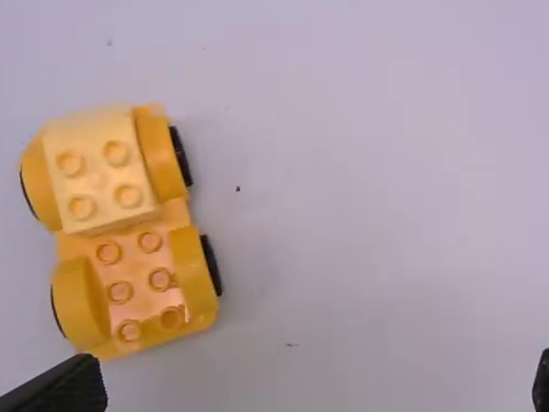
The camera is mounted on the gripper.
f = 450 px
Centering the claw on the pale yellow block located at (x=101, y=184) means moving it 77 millimeters left and 13 millimeters up.
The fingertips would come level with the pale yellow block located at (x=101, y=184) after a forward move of 76 millimeters.
